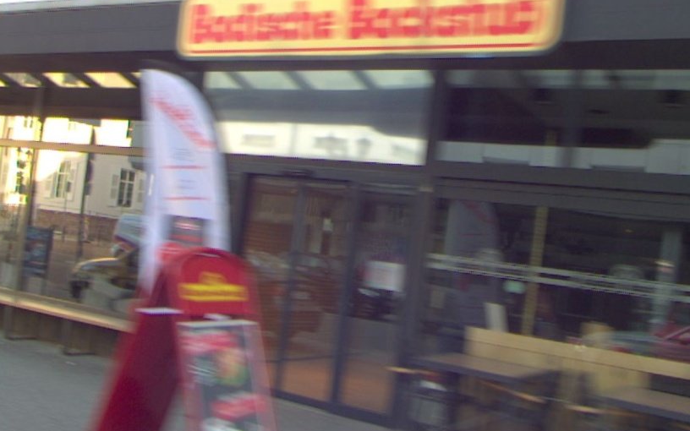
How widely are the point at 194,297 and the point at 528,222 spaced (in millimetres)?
5860

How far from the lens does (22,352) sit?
8616 millimetres

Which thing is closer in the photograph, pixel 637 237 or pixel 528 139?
pixel 528 139

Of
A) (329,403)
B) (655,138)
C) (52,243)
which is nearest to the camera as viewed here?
(329,403)

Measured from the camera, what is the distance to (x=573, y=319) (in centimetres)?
953

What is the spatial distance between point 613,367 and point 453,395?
1281mm

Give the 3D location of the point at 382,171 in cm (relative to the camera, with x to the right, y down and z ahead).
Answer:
(33, -37, 742)

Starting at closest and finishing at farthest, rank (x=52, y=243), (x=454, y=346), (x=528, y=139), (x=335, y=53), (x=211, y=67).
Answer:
(x=335, y=53), (x=211, y=67), (x=454, y=346), (x=528, y=139), (x=52, y=243)

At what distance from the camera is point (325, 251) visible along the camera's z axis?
1097cm

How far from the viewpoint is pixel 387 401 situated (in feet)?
28.5

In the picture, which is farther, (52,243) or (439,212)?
(52,243)

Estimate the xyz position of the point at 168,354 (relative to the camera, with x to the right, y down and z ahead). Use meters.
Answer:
(-1.00, 0.76, 4.66)

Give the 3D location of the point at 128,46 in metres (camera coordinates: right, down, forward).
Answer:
(-1.78, -1.33, 6.85)

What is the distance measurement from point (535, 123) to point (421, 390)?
4.05 metres

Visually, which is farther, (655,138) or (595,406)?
(655,138)

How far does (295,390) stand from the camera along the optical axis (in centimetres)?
849

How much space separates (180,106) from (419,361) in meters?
2.82

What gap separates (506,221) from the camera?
882cm

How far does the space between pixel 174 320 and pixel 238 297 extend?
1.92ft

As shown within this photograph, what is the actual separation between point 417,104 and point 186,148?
105 inches

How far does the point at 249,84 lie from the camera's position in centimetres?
825

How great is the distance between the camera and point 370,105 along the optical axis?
7536 mm

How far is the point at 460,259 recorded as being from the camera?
23.3 ft
